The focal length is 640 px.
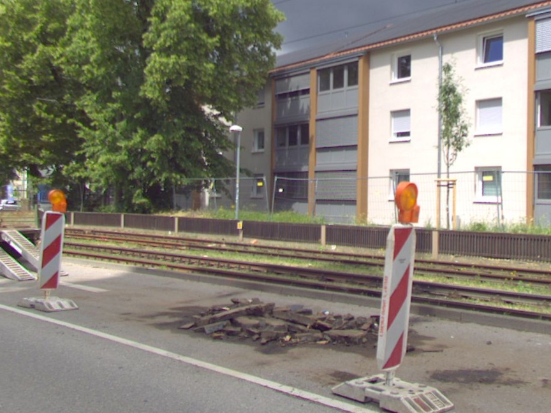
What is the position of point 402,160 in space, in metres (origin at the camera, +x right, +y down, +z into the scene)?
(5.64, -2.00, 27.97)

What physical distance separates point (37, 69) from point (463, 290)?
28965 millimetres

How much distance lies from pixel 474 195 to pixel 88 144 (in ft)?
61.6

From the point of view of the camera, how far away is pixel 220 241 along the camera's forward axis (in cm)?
2212

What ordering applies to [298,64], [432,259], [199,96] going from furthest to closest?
[298,64]
[199,96]
[432,259]

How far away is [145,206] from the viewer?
31225mm

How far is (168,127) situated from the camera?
3029 centimetres

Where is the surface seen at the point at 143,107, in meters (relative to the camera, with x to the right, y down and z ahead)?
(-6.25, -4.62, 30.63)

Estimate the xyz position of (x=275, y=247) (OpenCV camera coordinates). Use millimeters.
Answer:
(22, 1166, 18832)

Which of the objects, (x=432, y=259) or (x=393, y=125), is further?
(x=393, y=125)

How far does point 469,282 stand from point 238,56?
21.5 meters

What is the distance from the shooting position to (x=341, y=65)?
30774 millimetres

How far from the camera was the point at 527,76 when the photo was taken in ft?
75.2

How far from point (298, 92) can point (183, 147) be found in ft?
22.6

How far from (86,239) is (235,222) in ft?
20.1

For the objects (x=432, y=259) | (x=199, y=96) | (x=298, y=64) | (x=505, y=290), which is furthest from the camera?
(x=298, y=64)

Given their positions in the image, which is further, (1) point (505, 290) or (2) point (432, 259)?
(2) point (432, 259)

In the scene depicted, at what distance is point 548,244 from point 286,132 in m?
22.1

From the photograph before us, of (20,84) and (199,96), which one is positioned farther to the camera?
(20,84)

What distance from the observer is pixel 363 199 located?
97.0 feet

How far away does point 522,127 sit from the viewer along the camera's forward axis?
23055 millimetres

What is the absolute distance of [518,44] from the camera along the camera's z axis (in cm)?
2320

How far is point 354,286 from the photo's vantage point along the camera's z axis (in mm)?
11209
